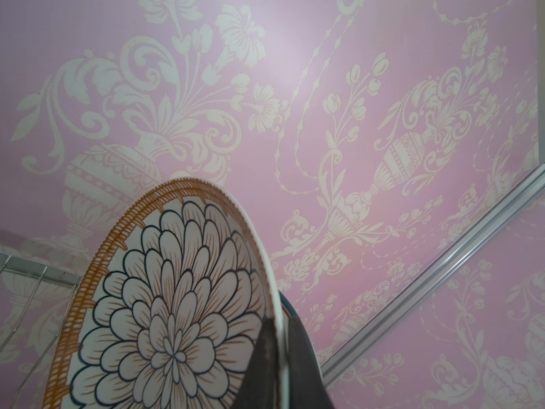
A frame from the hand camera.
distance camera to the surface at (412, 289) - 21.3 inches.
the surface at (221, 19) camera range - 8.3 inches.
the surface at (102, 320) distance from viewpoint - 7.2 inches.
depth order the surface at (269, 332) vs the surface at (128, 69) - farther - The surface at (128, 69).
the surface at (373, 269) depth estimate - 18.7 inches.
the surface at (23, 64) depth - 7.3 inches.
